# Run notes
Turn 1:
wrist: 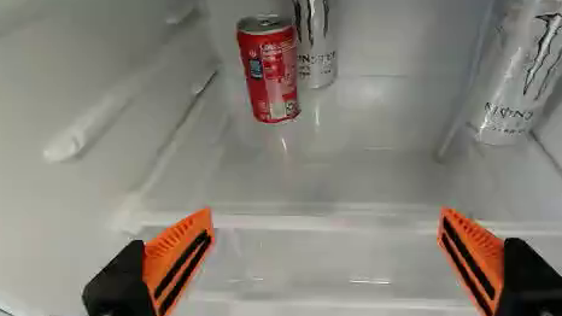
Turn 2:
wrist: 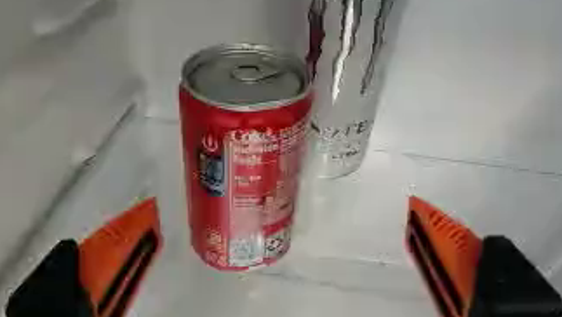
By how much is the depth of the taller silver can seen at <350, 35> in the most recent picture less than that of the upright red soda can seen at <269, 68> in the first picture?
7.3 centimeters
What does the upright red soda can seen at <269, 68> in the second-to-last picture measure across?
approx. 5.1 centimeters
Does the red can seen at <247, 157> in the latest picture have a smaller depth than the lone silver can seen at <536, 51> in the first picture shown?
yes
